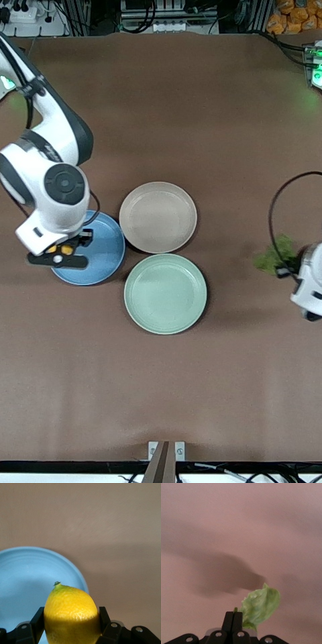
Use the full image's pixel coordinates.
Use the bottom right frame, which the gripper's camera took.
[INFO] depth at the leaf near (260, 606): 17.9 cm
[INFO] nearer the camera, point (231, 576) or point (249, 615): point (249, 615)
[INFO] point (248, 539) z distance from camera: 25.4 cm
[INFO] point (288, 576) or point (300, 491) nearer camera: point (300, 491)
[INFO] measured distance point (248, 539) to the leaf near (260, 606): 11.1 cm
